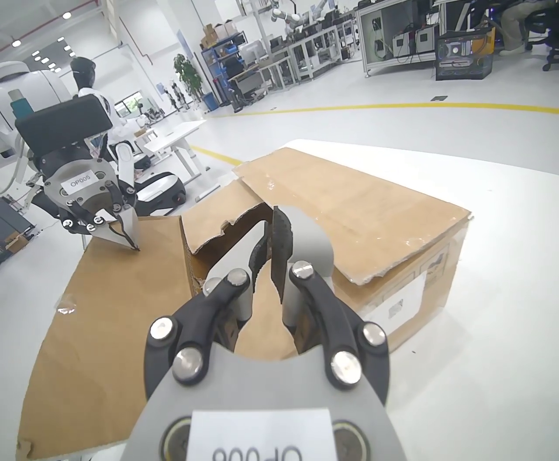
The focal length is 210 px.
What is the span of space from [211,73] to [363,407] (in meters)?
6.966

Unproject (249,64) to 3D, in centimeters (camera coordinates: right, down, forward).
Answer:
(-45.4, -384.2, 481.2)

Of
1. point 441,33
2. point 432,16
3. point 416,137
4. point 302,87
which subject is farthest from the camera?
point 302,87

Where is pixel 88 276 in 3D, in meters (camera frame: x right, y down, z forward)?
(-0.190, 0.053, 0.218)

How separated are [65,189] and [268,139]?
9.042 feet

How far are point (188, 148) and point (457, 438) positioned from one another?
2.308 metres

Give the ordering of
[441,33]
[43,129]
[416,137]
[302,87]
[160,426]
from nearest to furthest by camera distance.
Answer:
[160,426] → [43,129] → [416,137] → [441,33] → [302,87]

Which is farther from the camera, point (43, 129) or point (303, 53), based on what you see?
point (303, 53)

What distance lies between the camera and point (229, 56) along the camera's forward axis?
5.005 metres

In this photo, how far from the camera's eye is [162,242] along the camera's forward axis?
283 mm

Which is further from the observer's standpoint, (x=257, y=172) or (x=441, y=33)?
(x=441, y=33)

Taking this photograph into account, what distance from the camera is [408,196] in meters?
0.189

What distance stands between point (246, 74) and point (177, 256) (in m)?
5.759

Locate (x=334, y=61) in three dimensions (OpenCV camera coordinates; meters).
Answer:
(1.406, -3.528, 4.266)

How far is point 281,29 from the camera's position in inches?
185.44

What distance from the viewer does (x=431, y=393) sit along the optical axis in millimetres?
205

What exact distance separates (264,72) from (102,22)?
4561mm

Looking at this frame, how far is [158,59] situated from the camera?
560.8cm

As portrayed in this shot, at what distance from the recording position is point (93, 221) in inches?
9.15

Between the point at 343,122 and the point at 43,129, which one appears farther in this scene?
the point at 343,122

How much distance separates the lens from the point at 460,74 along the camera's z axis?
1904mm

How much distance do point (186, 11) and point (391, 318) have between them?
717.4 cm

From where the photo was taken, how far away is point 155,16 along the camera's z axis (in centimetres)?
504.4
